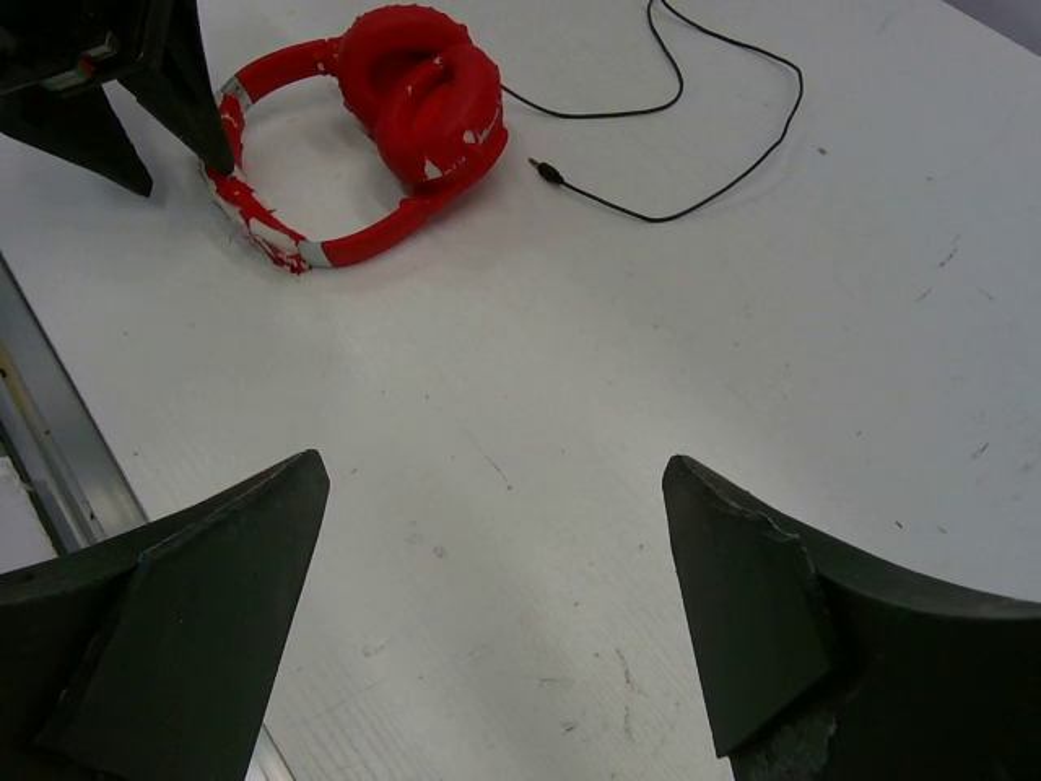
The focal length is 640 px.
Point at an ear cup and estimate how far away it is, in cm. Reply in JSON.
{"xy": [443, 113], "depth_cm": 36.2}
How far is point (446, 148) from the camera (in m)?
0.359
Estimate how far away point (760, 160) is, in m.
0.434
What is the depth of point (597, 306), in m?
0.382
